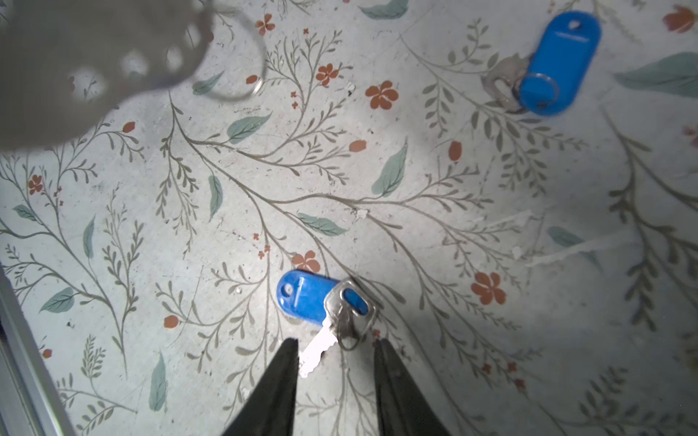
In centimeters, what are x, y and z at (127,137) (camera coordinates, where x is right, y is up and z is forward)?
(-15.1, 5.1, 17.6)

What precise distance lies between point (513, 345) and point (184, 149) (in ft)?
0.683

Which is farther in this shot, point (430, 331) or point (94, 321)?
point (94, 321)

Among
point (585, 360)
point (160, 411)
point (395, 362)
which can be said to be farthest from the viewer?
point (160, 411)

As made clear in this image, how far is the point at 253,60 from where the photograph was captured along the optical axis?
158 mm

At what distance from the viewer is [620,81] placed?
10.9cm

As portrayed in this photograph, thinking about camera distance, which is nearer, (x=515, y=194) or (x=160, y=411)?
(x=515, y=194)

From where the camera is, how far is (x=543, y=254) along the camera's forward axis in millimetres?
107

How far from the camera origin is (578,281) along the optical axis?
10.3 centimetres

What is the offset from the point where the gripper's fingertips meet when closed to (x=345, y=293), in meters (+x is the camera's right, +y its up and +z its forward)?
(0.006, 0.012, 0.029)

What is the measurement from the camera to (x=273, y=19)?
0.521 ft

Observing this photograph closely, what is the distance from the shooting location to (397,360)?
79mm

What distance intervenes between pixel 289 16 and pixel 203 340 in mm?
192

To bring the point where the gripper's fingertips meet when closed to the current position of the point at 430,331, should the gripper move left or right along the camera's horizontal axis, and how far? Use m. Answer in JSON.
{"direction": "right", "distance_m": 0.045}

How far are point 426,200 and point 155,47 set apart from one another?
218 millimetres

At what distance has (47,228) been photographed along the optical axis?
0.184m

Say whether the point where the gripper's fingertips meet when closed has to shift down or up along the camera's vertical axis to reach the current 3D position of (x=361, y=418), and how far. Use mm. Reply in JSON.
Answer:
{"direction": "down", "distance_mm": 41}

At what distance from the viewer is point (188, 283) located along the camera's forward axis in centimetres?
14.9

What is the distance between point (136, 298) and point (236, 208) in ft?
0.286

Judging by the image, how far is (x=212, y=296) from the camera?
144mm

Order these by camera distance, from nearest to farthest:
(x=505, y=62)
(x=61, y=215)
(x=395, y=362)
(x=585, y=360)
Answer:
(x=395, y=362) → (x=585, y=360) → (x=505, y=62) → (x=61, y=215)

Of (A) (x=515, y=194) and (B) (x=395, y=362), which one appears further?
(A) (x=515, y=194)

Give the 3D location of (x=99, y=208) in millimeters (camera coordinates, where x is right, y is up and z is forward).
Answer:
(-169, 2, 174)

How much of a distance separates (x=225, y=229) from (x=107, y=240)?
9.4cm

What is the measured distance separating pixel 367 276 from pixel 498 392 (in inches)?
2.81

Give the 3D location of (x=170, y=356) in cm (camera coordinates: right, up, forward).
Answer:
(-9.8, -8.0, 14.5)

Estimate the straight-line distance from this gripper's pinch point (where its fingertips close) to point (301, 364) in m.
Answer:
0.042
